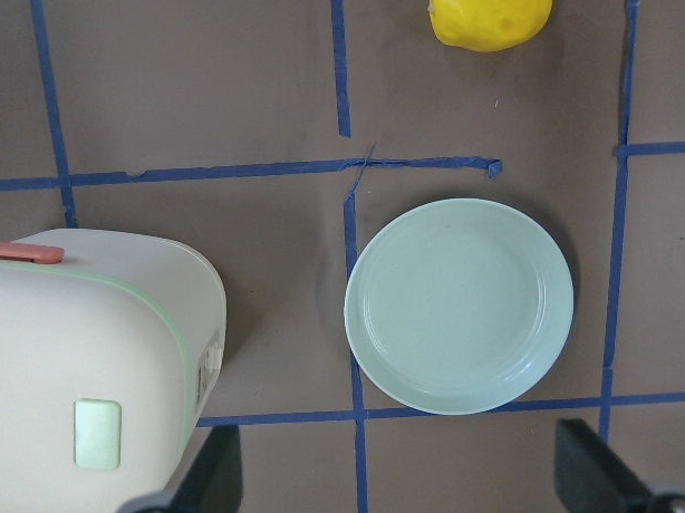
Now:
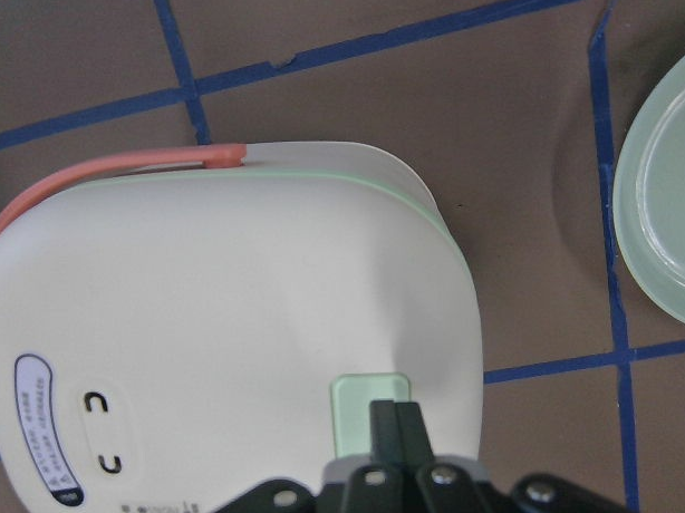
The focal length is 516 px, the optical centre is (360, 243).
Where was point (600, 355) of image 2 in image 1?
[343, 411]
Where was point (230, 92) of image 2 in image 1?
[95, 187]
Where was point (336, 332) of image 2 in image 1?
[81, 373]
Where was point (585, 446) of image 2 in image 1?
[330, 480]
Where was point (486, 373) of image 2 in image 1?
[262, 415]
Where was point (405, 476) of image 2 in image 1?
on the gripper
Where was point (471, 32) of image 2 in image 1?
[267, 179]
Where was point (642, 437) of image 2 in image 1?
[371, 477]
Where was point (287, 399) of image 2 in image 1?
[48, 408]
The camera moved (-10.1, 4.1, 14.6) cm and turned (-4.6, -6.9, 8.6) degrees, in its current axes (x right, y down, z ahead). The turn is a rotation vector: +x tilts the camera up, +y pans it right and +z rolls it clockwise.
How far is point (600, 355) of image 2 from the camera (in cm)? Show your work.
In image 1: (343, 411)
Lens distortion: small
Without the rotation = (343, 411) rotated by (4.6, 6.9, -8.6) degrees = (427, 363)
Parallax in x = 427 − 600 = -173 px
Pixels from centre = 427 − 360 = 67 px
Depth = (focal length × move right − pixels from centre × move ahead) / parallax = (516 × (-10.1) − 67 × 14.6) / (-173) = (-5211.6 − 978.2) / (-173) = -6189.8 / (-173) = 35.8 cm
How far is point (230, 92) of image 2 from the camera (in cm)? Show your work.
In image 1: (95, 187)
Lens distortion: small
Without the rotation = (95, 187) rotated by (4.6, 6.9, -8.6) degrees = (159, 183)
Parallax in y = 183 − 92 = 91 px
Pixels from centre = 183 − 243 = -60 px
Depth = (focal length × move down − pixels from centre × move ahead) / parallax = (516 × 4.1 − (-60) × 14.6) / 91 = (2115.6 − (-876)) / 91 = 2991.6 / 91 = 32.9 cm
